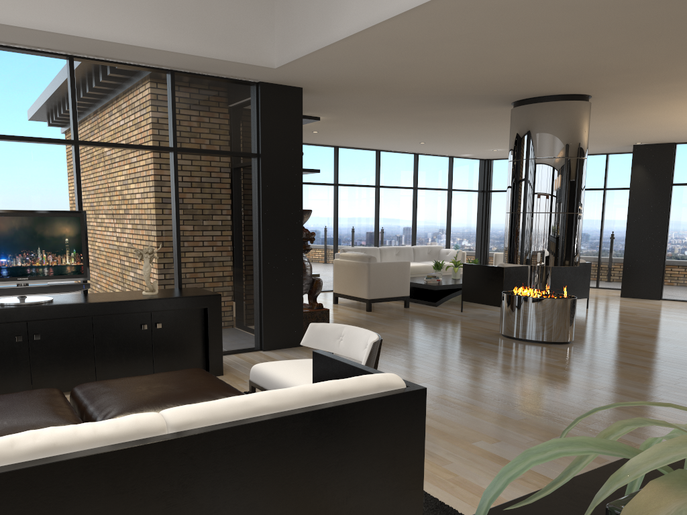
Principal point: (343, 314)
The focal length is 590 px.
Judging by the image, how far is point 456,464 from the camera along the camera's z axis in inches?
136

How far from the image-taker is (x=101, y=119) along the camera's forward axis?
5.20 m

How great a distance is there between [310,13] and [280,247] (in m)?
2.29

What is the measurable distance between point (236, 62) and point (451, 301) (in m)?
6.12

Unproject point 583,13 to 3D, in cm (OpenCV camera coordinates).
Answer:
(156, -196, 385)

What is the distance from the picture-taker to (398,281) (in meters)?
9.24

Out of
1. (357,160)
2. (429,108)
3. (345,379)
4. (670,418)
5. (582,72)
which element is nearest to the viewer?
(345,379)

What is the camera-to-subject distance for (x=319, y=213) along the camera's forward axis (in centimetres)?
1114

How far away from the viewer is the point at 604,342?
692 cm

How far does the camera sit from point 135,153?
5396 mm

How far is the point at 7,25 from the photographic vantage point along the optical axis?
4187 mm

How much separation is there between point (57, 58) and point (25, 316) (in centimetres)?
223

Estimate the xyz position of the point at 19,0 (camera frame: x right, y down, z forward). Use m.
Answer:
(-2.30, -2.23, 4.20)

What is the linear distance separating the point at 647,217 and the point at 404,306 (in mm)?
4841

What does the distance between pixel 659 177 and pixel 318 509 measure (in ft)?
34.2

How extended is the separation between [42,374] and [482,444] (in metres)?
3.33

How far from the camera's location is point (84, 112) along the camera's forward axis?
512cm

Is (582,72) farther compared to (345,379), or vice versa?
(582,72)

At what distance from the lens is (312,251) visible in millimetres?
11173

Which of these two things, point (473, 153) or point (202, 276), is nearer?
point (202, 276)

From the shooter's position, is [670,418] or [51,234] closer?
[670,418]

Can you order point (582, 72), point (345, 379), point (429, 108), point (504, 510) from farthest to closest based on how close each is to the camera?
point (429, 108) > point (582, 72) > point (345, 379) > point (504, 510)

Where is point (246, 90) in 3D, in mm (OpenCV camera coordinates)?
(-965, -2231, 5894)
